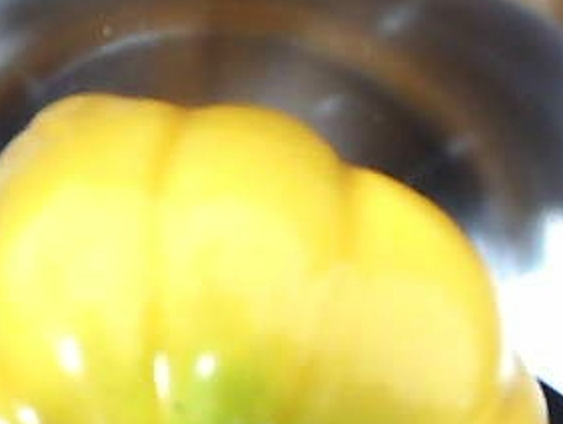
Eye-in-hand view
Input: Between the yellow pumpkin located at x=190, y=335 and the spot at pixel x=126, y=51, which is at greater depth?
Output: the spot at pixel x=126, y=51
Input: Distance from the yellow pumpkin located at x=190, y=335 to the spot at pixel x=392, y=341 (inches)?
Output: about 0.7 inches
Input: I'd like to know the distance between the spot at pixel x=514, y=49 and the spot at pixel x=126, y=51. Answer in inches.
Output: about 2.8 inches
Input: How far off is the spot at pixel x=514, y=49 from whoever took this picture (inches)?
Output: about 5.3 inches
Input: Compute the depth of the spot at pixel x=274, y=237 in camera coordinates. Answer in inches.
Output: about 3.2 inches
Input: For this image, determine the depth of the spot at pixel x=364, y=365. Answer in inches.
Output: about 3.1 inches
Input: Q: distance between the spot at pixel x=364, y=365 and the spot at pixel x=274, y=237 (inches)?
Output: about 0.5 inches
